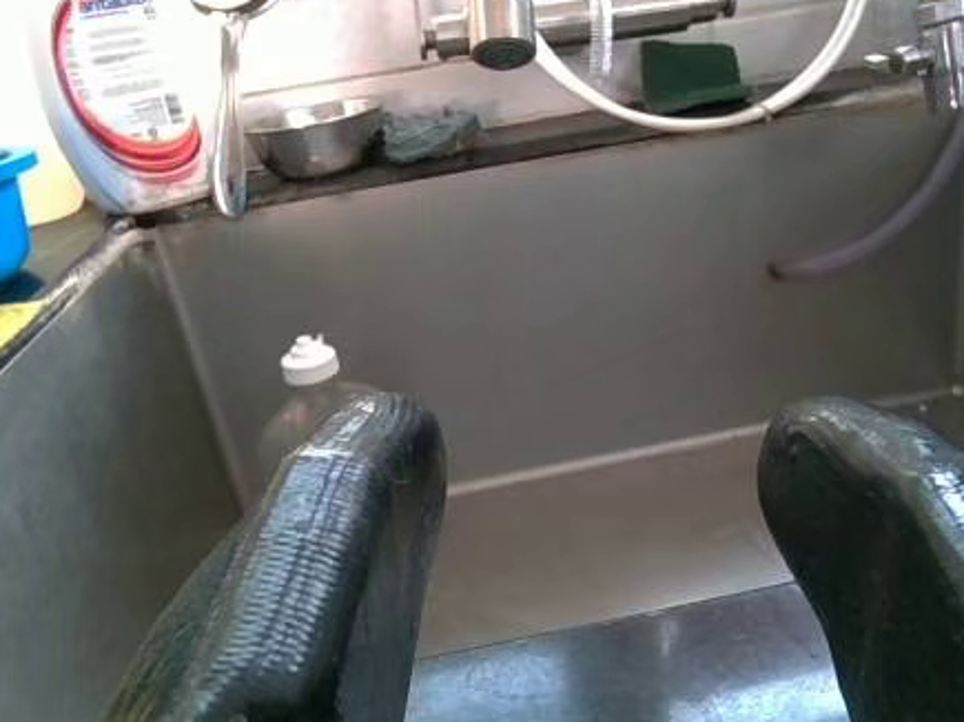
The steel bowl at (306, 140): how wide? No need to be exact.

71 mm

